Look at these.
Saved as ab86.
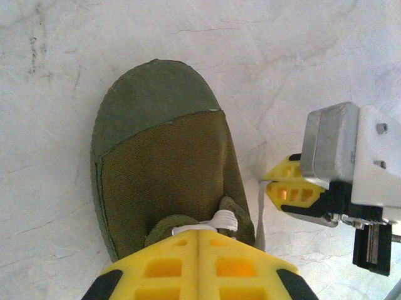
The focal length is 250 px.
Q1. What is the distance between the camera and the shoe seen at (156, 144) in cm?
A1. Roughly 13.8 cm

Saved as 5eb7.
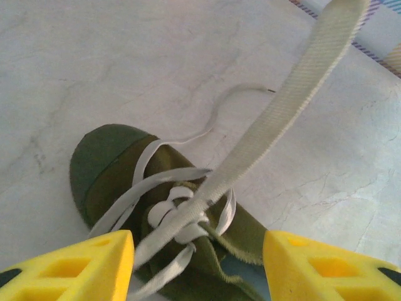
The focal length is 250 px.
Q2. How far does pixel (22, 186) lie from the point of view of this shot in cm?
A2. Roughly 20.7 cm

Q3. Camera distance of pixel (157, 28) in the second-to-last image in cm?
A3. Roughly 18.3 cm

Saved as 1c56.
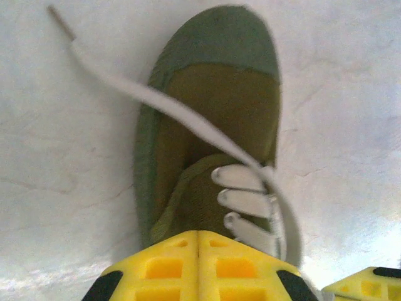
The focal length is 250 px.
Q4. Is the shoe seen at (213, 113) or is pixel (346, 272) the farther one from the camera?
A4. Pixel (346, 272)

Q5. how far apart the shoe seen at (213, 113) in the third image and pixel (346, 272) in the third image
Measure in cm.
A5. Roughly 37.5 cm

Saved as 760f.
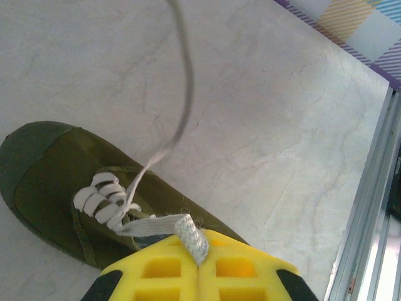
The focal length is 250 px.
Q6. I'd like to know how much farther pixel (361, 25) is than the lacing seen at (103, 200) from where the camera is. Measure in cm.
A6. Roughly 39.7 cm

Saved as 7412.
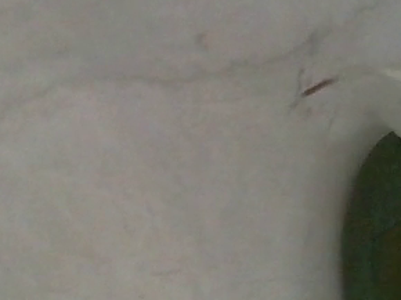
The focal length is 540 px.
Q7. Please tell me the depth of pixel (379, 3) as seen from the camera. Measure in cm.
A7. Roughly 30.7 cm

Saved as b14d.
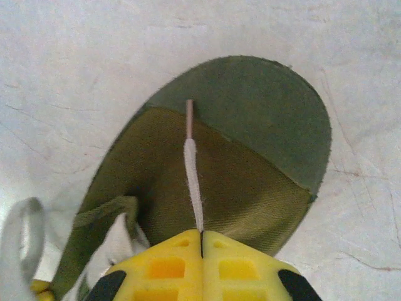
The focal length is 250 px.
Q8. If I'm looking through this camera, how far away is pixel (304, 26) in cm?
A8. Roughly 12.7 cm

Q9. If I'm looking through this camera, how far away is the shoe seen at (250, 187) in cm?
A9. Roughly 12.2 cm

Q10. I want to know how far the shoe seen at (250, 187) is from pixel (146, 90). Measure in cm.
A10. Roughly 8.9 cm

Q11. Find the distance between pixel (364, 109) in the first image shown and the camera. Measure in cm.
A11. Roughly 11.9 cm

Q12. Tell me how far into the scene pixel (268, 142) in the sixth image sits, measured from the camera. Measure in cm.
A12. Roughly 12.3 cm

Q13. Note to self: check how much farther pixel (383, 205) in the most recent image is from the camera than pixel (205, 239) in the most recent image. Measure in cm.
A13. Roughly 4.6 cm

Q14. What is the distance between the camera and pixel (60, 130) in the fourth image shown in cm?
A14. Roughly 23.1 cm

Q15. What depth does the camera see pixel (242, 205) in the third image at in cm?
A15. Roughly 12.0 cm

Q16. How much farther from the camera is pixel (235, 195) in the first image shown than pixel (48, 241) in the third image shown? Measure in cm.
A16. 4.0 cm

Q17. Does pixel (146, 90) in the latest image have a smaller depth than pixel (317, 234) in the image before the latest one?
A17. Yes

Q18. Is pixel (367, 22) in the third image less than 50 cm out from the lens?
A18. Yes

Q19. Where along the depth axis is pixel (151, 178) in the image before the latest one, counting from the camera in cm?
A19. Roughly 25.2 cm

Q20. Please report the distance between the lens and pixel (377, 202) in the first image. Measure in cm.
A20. Roughly 11.6 cm

